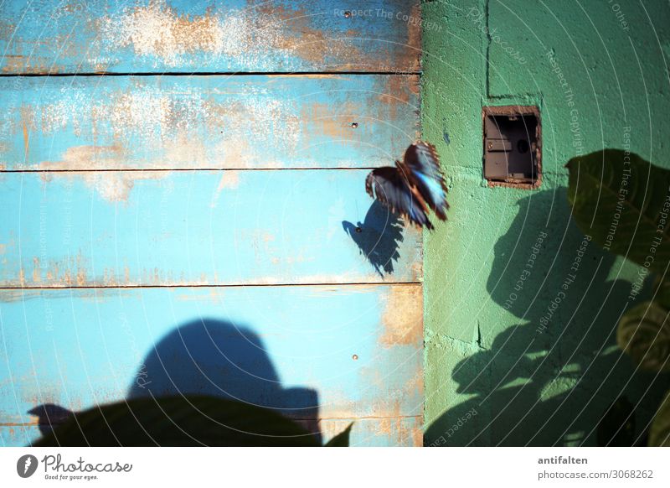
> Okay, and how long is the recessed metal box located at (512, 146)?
9.8 cm
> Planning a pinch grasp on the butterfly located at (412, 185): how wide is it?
10.1 cm
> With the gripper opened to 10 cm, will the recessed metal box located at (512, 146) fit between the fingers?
Yes
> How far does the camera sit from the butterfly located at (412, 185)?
109.6 cm
